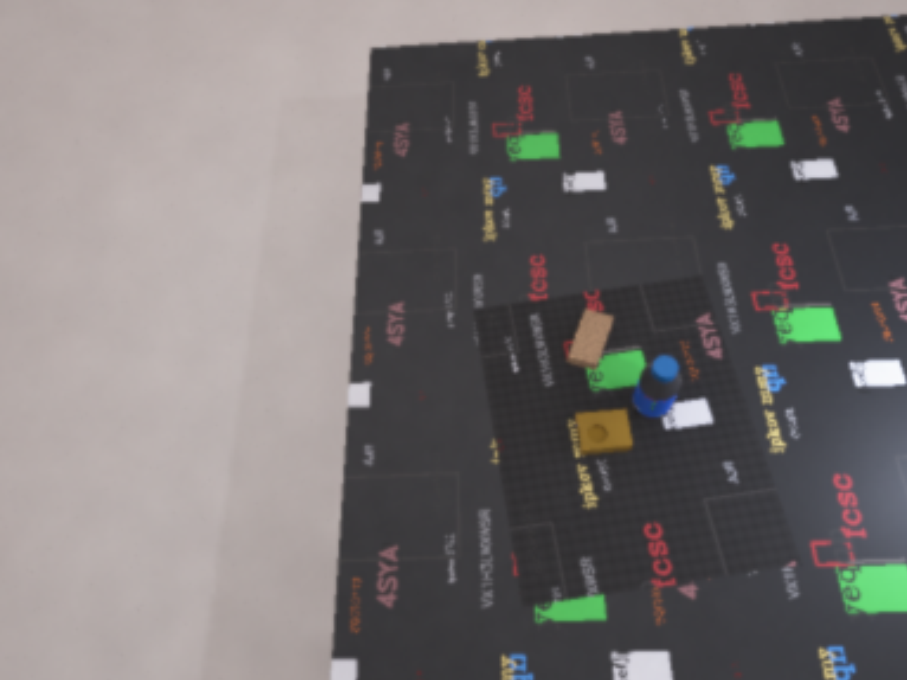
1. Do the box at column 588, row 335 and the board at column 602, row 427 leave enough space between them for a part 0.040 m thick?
Yep.
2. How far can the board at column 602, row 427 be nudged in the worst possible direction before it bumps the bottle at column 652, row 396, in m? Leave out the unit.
0.014
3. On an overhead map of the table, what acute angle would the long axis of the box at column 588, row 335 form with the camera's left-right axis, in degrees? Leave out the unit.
68
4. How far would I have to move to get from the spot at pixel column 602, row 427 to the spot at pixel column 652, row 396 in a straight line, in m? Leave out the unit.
0.083
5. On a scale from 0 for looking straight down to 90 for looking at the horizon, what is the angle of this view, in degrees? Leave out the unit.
30
